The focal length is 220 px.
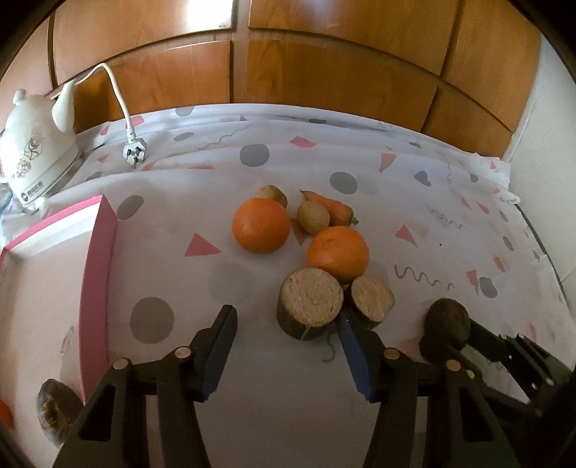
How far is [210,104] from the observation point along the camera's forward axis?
29.3 centimetres

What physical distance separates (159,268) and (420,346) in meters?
0.191

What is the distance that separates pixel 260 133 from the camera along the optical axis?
26.8 centimetres

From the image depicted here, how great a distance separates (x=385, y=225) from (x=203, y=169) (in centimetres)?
18.4

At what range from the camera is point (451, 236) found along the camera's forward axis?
203 mm

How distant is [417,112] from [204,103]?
0.402 metres

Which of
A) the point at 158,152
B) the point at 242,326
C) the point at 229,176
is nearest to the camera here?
the point at 242,326

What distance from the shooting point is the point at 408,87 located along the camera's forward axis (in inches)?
11.15

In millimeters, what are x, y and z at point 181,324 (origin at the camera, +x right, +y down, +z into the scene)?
(-62, 44, 116)

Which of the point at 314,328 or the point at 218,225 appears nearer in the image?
the point at 314,328

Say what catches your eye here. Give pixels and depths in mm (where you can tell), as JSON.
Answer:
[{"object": "smaller cut stump", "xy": [370, 298], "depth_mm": 120}, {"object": "white kettle", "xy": [36, 155]}, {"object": "carrot", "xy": [332, 208], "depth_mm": 177}, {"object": "pink box", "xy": [99, 273], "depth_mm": 112}, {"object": "larger cut root stump", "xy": [309, 302], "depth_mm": 113}]

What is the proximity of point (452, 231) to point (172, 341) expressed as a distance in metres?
0.293

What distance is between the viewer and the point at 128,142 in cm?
20.1

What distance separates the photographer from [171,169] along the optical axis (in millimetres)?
192

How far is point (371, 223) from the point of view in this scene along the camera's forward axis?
0.641ft

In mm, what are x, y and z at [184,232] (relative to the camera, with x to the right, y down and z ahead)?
(-78, -14, 157)

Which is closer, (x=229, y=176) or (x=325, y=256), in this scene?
(x=325, y=256)

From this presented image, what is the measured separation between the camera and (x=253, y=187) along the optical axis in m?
0.199
